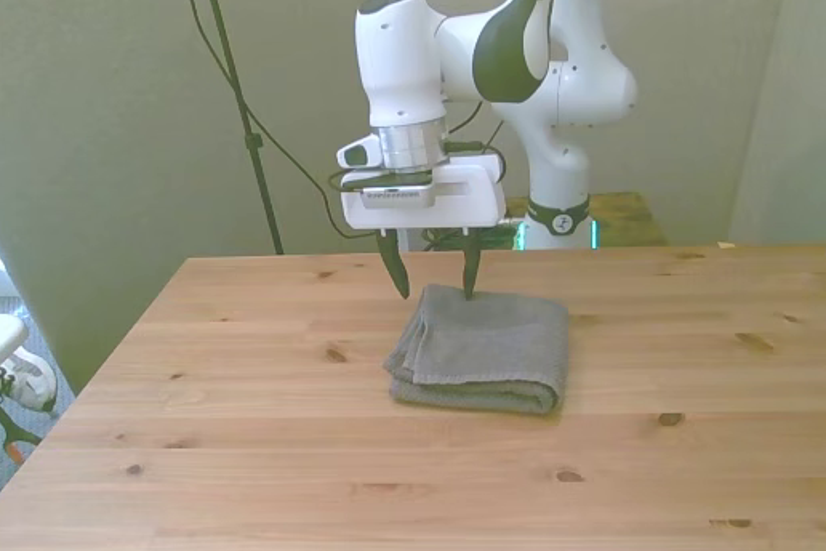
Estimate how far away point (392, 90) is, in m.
0.665
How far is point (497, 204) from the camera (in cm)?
71.8
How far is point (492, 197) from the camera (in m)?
0.709
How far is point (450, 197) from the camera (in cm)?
72.5
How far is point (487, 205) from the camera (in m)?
0.714
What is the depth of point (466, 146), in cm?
70.6
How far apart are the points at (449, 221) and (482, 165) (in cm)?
8.0
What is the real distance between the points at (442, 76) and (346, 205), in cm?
19.1
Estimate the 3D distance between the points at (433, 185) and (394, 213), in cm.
6.3
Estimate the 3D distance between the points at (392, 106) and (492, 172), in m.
0.129
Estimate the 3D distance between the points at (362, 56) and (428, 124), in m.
0.096
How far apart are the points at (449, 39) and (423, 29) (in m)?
0.050
